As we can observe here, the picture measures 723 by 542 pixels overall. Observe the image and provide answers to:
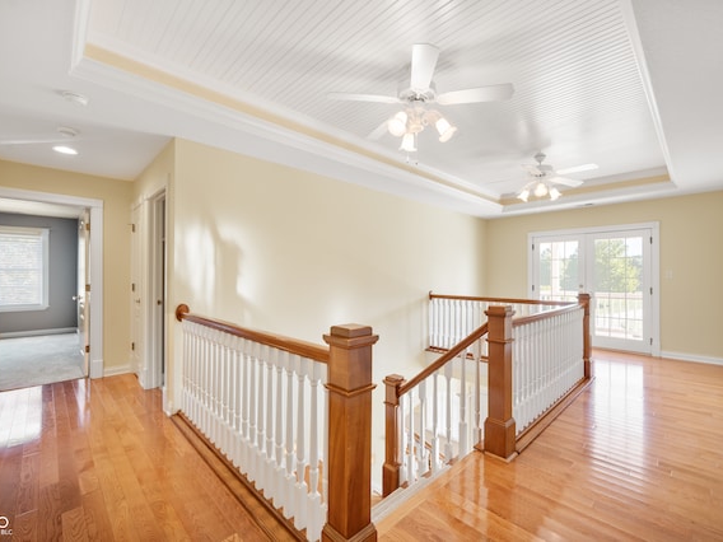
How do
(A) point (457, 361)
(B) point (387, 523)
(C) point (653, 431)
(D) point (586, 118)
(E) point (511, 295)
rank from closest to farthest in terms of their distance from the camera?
1. (B) point (387, 523)
2. (C) point (653, 431)
3. (D) point (586, 118)
4. (A) point (457, 361)
5. (E) point (511, 295)

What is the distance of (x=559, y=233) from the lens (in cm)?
623

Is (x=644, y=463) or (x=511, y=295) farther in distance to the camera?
(x=511, y=295)

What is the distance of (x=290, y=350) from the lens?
1.73m

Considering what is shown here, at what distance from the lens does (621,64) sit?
2460 millimetres

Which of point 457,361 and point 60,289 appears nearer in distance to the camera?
point 457,361

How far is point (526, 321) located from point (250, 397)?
2.04 m

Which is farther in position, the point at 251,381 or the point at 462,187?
the point at 462,187

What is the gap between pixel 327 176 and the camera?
14.3 ft

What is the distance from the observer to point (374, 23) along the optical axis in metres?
2.17

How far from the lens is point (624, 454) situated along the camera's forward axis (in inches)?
91.3

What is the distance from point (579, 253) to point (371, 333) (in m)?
5.95

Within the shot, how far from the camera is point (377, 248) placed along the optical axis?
503 cm

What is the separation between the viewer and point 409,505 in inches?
72.6

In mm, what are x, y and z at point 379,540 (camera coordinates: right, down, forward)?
(90, 1249, 1614)

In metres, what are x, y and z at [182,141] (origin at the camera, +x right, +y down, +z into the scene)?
(-1.58, -1.15, 3.18)

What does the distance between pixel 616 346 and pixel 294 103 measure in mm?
6061

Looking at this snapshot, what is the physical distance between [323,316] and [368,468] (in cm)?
296

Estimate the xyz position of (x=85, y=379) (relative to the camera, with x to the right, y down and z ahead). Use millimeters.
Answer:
(-3150, 1249, 4164)

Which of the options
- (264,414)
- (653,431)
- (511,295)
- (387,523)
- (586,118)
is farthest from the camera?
(511,295)

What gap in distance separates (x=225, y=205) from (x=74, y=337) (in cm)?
562

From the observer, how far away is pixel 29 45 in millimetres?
1966

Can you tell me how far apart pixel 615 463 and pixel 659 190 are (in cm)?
438
